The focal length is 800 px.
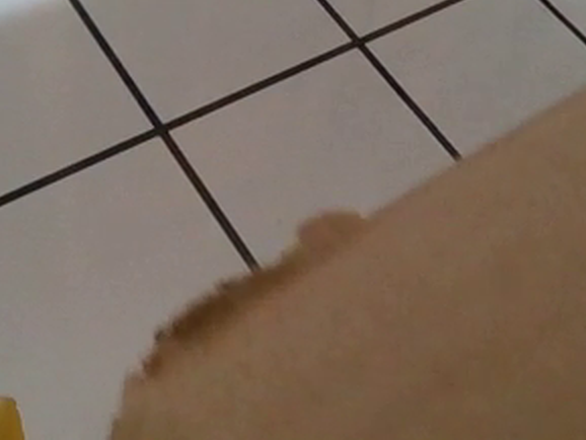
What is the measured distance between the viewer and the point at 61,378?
10.23 inches

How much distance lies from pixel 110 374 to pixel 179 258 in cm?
4.8

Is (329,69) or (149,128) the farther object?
(329,69)

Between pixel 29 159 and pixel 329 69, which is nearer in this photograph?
pixel 29 159

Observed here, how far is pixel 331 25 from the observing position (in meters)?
0.353

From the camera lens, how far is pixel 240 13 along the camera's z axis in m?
0.347

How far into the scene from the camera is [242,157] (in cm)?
31.2

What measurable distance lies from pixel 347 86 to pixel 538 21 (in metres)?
0.107

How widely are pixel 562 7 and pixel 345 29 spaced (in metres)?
0.112

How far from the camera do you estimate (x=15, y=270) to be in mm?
273

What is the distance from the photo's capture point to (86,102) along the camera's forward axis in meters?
0.310

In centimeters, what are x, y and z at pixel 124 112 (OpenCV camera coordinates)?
(-6.7, -4.3, 31.2)

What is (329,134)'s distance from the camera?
325mm

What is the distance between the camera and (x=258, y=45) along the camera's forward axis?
340 mm

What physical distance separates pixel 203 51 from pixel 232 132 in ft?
0.139

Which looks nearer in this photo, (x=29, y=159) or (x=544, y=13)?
(x=29, y=159)

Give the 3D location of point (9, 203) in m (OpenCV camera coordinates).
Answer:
(-0.103, -0.006, 0.284)
